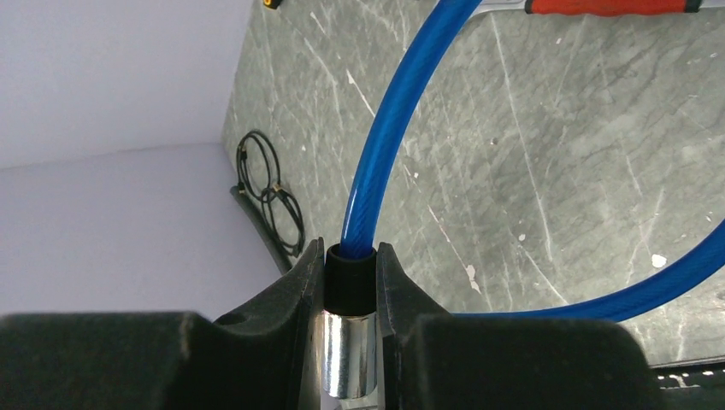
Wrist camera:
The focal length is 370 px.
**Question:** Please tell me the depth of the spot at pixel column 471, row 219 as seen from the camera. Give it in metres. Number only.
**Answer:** 0.393

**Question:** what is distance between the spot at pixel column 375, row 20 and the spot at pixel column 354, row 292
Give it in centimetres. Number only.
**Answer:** 39.2

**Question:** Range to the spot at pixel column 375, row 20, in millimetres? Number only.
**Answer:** 432

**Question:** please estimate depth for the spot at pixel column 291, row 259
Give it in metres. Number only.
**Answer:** 0.768

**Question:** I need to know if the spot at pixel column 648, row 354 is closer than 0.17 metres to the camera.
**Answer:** No.

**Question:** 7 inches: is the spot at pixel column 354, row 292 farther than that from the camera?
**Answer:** No.

